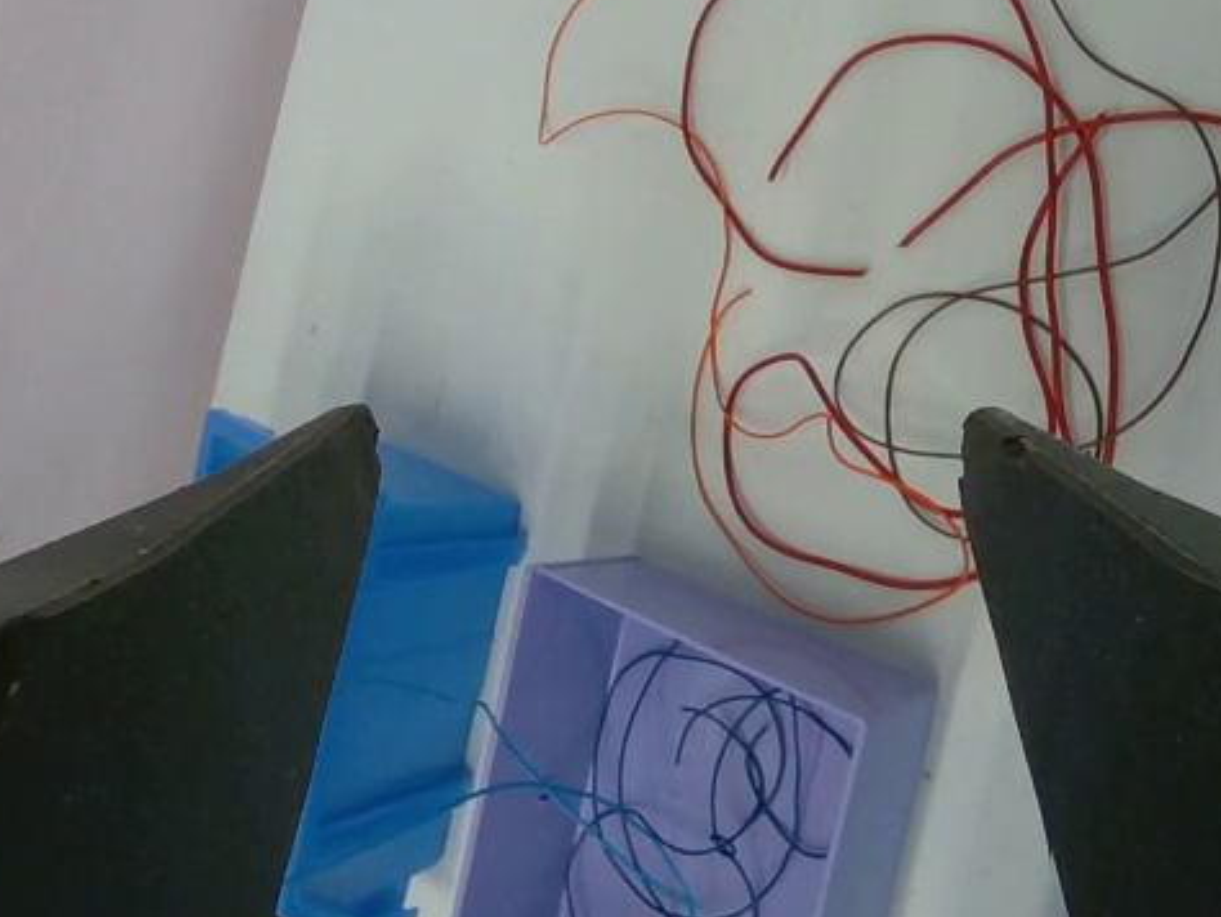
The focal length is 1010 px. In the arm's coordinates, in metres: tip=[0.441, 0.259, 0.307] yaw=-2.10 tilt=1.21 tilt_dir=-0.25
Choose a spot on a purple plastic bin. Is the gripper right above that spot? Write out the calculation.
Purple plastic bin: pixel (562, 650)
Where the gripper would land: (1128, 499)
Gap right in the picture ≈ -0.244 m
Gap up in the picture ≈ -0.063 m
Picture right, in the arm's axes = (cos(yaw), sin(yaw)) = (cos(-2.10), sin(-2.10)) = (-0.505, -0.863)
Picture up, in the arm's axes = (-sin(yaw), cos(yaw)) = (0.863, -0.505)
Move = gap right × picture right + gap up × picture up = -0.244 × (-0.505, -0.863) + (-0.063) × (0.863, -0.505) = (0.069, 0.242) m
New position = tip + move = (0.441, 0.259) + (0.069, 0.242) = (0.510, 0.501) m
Length of the move = √(0.069² + 0.242²) = 0.252 m
Lined up (within 0.02 m)? 0.252 ≥ 0.02, so no
